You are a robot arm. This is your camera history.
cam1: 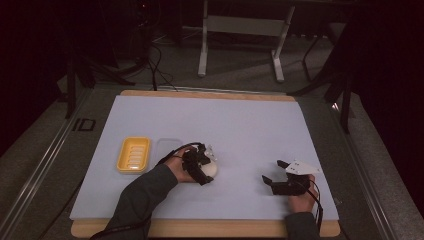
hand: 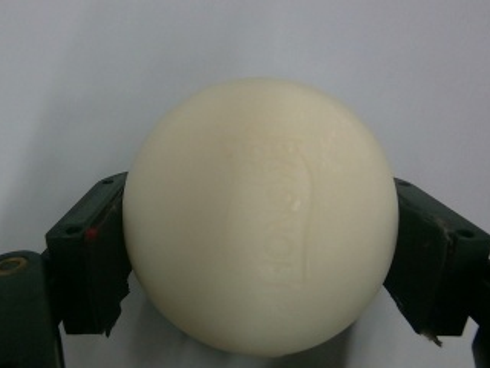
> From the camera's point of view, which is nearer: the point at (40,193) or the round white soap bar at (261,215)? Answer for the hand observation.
The round white soap bar at (261,215) is closer.
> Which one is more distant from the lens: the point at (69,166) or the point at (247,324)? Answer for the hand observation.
I think the point at (69,166).
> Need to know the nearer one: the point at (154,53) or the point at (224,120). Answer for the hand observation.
Looks like the point at (224,120).
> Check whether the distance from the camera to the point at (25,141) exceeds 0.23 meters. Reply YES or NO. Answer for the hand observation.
NO
